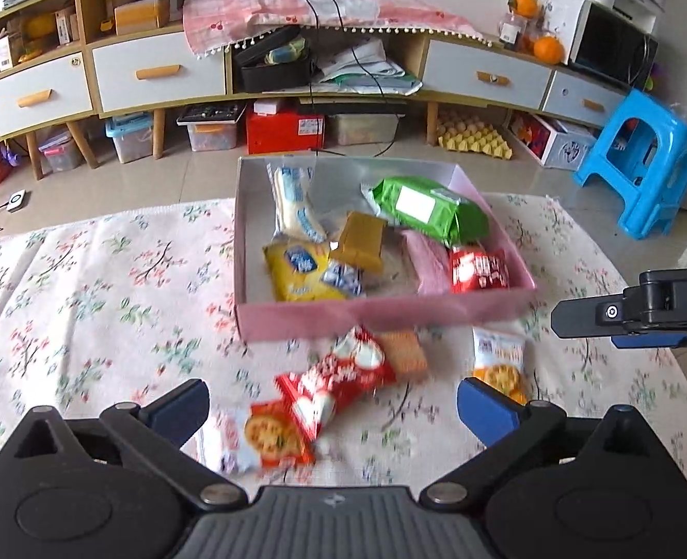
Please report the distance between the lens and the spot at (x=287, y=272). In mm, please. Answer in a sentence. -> The distance from the camera to the spot at (x=287, y=272) is 301 millimetres.
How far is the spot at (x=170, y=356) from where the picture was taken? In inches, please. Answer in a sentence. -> Along the camera's viewing axis, the spot at (x=170, y=356) is 10 inches out.
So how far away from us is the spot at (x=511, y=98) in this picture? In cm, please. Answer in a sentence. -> The z-distance from the camera to the spot at (x=511, y=98) is 107 centimetres.
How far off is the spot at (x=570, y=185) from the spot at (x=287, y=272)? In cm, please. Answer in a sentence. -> The actual distance between the spot at (x=287, y=272) and the spot at (x=570, y=185) is close to 129 centimetres.
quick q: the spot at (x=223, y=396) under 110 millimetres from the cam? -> No.
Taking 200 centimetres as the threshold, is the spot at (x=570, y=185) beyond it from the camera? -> No.
